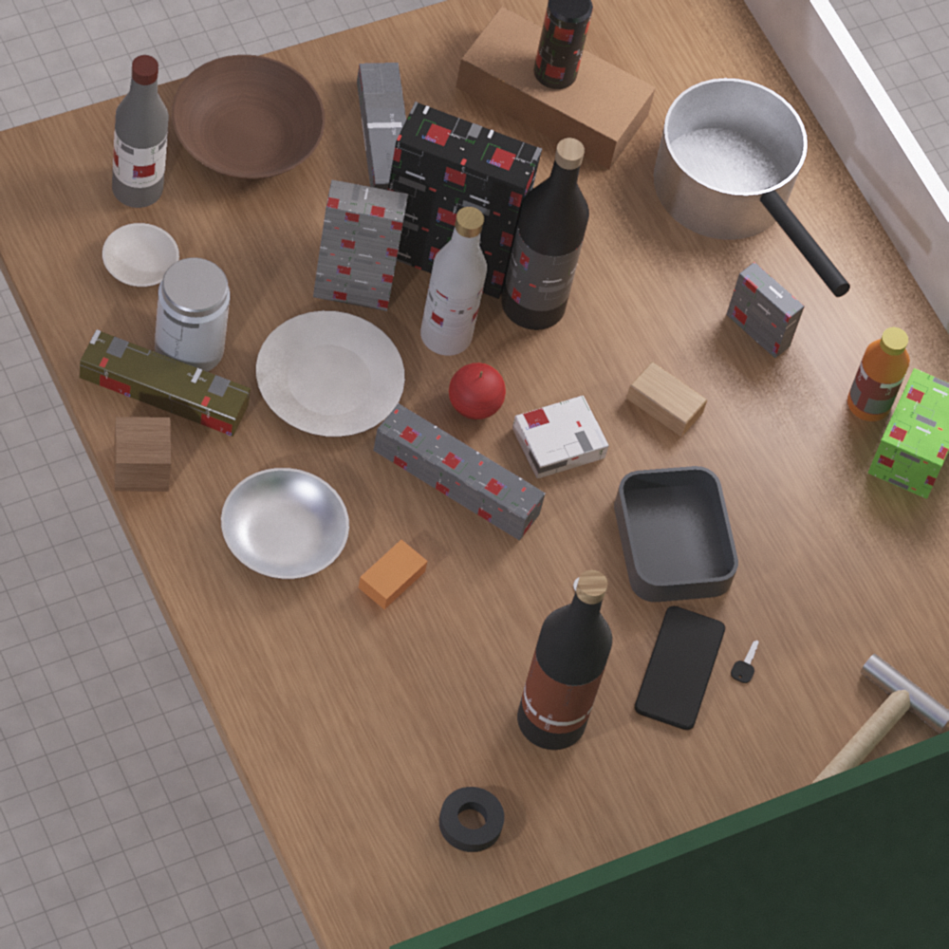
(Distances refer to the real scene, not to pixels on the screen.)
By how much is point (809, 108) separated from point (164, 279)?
0.89 m

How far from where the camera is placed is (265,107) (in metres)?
4.16

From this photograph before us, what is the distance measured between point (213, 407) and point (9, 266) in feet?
1.03

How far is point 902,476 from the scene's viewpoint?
397.0 centimetres

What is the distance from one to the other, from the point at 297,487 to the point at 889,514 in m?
0.68

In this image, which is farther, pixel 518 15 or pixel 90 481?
pixel 90 481

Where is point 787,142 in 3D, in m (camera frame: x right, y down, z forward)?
(0.374, -0.397, 4.170)

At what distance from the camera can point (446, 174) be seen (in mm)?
3899

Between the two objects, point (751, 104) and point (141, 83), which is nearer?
point (141, 83)

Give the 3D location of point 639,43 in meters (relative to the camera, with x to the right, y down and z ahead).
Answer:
(0.202, -0.530, 4.280)

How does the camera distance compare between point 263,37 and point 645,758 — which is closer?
point 645,758

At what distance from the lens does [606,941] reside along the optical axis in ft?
11.62

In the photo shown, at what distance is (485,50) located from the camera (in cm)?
417.3

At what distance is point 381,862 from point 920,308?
98.1 cm

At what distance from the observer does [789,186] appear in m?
4.10

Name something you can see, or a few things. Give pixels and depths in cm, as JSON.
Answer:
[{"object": "box", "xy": [555, 114], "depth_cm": 414.7}]

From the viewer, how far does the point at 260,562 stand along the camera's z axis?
382.8 cm

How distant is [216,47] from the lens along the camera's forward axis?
17.588 ft
